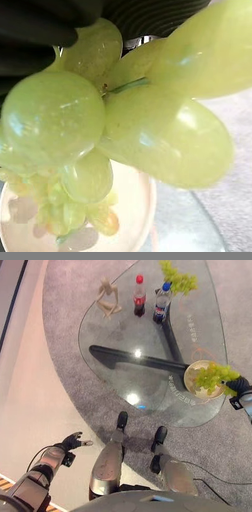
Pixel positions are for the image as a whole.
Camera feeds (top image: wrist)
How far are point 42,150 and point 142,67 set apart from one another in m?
0.04

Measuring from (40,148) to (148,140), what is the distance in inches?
1.30

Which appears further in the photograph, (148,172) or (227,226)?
(227,226)

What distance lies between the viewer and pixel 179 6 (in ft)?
0.23

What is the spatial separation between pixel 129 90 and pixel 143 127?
0.046ft

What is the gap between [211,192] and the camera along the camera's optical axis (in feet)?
2.29

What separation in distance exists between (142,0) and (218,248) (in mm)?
716

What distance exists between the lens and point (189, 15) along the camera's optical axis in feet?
0.23

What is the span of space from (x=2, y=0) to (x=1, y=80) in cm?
1.9

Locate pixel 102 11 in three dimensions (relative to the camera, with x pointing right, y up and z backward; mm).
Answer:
(-8, 36, -67)

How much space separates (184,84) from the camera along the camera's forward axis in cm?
6.0

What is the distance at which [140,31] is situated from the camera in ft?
0.25

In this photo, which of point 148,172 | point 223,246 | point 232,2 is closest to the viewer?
point 232,2

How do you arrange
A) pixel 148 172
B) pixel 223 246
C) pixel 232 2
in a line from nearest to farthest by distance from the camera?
pixel 232 2, pixel 148 172, pixel 223 246

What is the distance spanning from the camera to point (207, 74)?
2.25 inches

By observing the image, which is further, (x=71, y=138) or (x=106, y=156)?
(x=106, y=156)

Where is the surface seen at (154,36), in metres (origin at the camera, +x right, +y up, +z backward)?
(0.010, 0.032, -0.078)

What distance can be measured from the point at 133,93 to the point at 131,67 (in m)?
0.01

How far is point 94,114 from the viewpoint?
0.202ft

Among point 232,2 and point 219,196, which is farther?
point 219,196

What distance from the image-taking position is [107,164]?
0.302ft

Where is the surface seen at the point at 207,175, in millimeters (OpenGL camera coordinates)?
(25, -16, -66)

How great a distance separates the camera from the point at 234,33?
0.05 m
